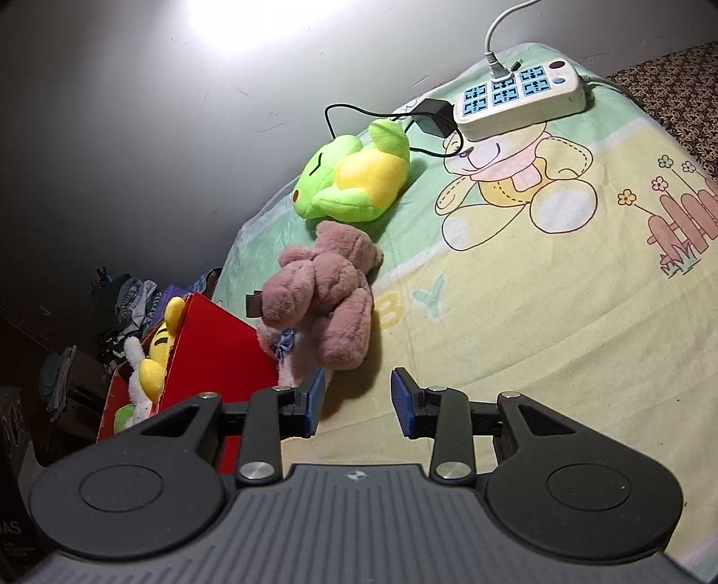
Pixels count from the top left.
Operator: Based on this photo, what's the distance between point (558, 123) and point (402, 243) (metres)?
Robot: 0.227 metres.
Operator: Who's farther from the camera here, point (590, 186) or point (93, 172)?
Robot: Point (93, 172).
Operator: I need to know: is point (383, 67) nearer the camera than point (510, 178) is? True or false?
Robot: False.
